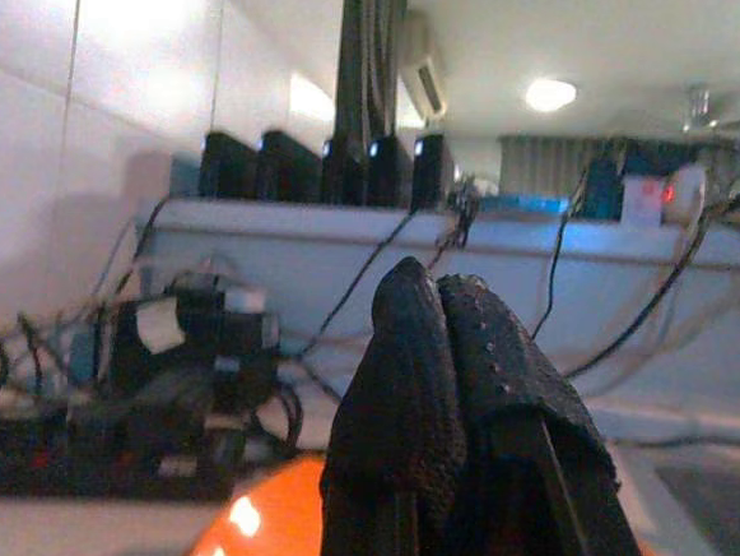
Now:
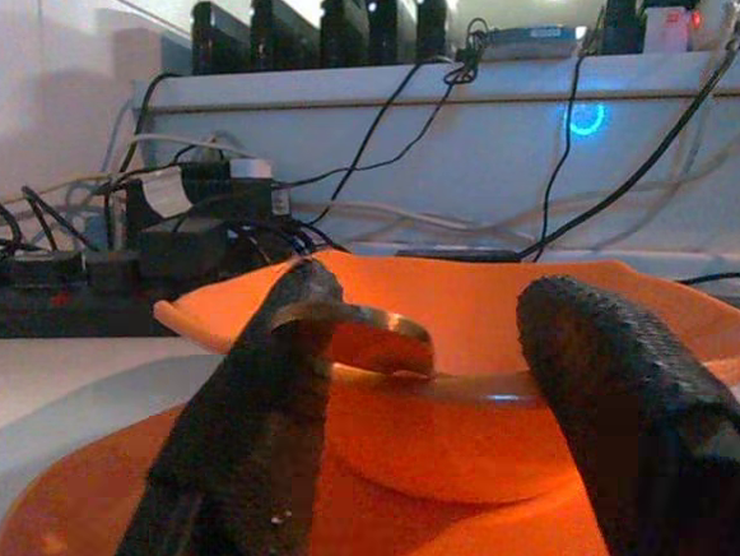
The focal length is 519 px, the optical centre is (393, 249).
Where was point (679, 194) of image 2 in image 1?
[655, 355]
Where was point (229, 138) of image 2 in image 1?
[228, 260]
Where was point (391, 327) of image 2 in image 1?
moved
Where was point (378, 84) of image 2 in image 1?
[376, 227]
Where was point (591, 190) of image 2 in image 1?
[572, 345]
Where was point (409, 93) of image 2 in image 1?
[403, 238]
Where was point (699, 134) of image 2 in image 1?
[674, 301]
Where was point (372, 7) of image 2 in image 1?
[373, 150]
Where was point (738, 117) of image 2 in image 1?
[709, 288]
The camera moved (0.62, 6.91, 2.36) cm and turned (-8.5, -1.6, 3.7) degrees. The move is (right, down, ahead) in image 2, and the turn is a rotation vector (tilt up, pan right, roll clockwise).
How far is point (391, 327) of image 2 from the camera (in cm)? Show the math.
In image 1: it moved, so can't triangulate
Depth by eye ≈ 7.8 cm
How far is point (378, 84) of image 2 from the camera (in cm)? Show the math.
In image 1: (376, 227)
Lens distortion: small
Without the rotation = (376, 227) rotated by (8.5, 1.6, -3.7) degrees = (386, 150)
Parallax in y = 150 − 84 = 66 px
Pixels from centre = 150 − 249 = -99 px
Depth = (focal length × move down − pixels from centre × move ahead) ÷ parallax = (519 × 6.91 − (-99) × 2.36) ÷ 66 = (3586.29 − (-233.64)) ÷ 66 = 3819.93 ÷ 66 = 57.9 cm
